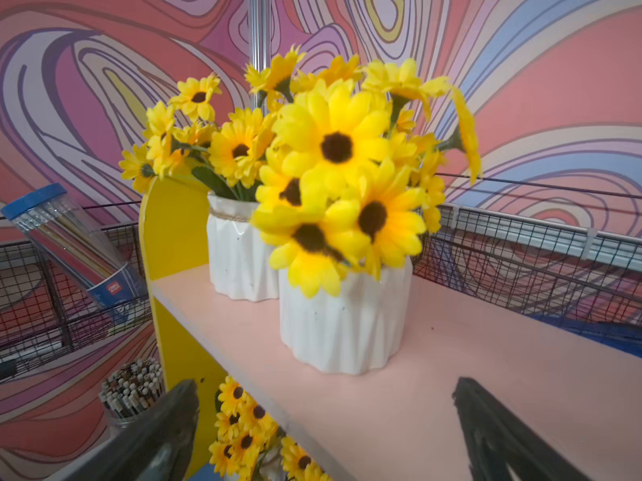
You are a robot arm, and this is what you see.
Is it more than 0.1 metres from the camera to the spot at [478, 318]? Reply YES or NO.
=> YES
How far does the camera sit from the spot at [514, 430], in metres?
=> It's about 0.065 metres away.
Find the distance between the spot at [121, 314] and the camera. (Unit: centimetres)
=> The spot at [121, 314] sits about 41.6 centimetres away.
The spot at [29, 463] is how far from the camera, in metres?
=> Roughly 0.489 metres.
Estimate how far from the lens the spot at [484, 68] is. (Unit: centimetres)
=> Somewhere near 37.9 centimetres.
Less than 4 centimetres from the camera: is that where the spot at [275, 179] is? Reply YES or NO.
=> NO
